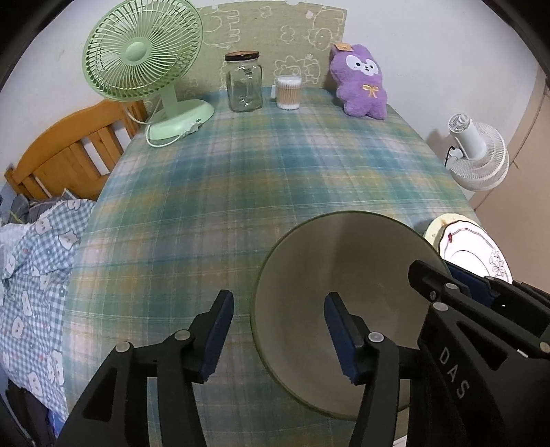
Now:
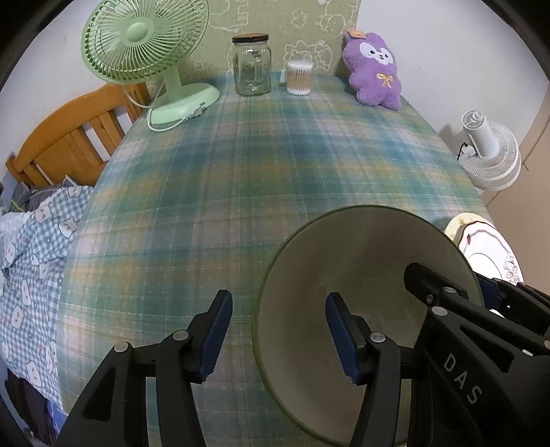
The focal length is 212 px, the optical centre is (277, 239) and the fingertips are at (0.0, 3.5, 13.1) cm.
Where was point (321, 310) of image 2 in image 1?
[317, 309]
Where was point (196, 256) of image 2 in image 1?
[198, 263]
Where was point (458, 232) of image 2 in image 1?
[439, 232]
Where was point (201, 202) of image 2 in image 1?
[200, 214]
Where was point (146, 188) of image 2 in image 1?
[148, 202]
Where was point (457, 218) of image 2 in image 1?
[439, 219]
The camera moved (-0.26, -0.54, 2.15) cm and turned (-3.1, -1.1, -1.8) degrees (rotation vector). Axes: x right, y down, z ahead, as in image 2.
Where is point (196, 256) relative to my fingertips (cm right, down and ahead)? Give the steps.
In image 1: (198, 263)
Lens distortion: small
Without the rotation = (198, 263) rotated by (3.1, 1.1, 1.8) degrees = (202, 249)
Disparity in y = 249 - 256 = -7 px, too small to triangulate
Depth by eye: about 20.0 cm
Right of the camera: about -8.1 cm
Down from the camera: about 1.7 cm
Offset = (right, down, depth) - fingertips = (-8.1, 1.7, 20.0) - (0.0, 3.5, 13.1) = (-8.1, -1.8, 6.9) cm
Between the fingers? no
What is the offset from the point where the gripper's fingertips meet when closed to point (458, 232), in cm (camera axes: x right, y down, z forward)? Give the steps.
In image 1: (439, 232)
Lens distortion: too large to triangulate
Depth by eye: about 16.6 cm
Right of the camera: about 19.4 cm
Down from the camera: about -0.7 cm
Offset = (right, down, depth) - fingertips = (19.4, -0.7, 16.6) - (0.0, 3.5, 13.1) = (19.4, -4.2, 3.5) cm
Between the fingers? no
